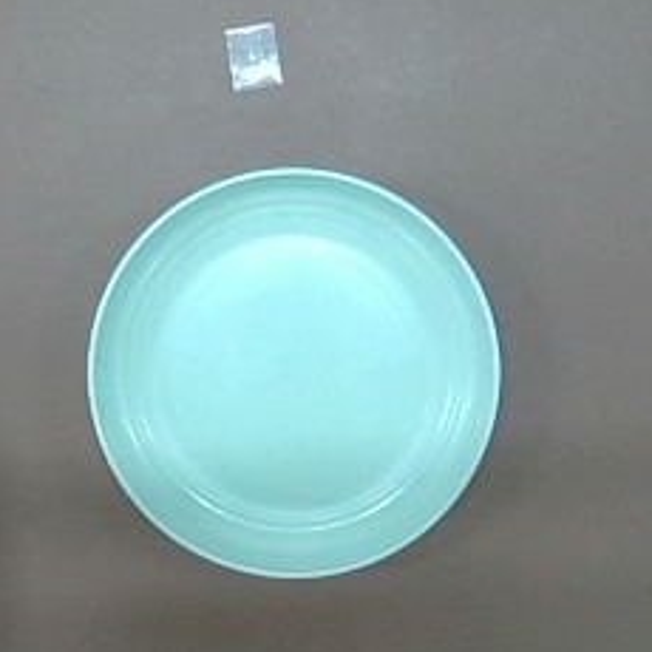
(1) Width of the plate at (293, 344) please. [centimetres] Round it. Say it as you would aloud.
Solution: Twenty centimetres
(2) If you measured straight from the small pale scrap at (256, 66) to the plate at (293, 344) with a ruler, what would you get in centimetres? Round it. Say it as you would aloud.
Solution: Fourteen centimetres
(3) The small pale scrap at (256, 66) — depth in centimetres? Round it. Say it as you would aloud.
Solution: Fifty-four centimetres
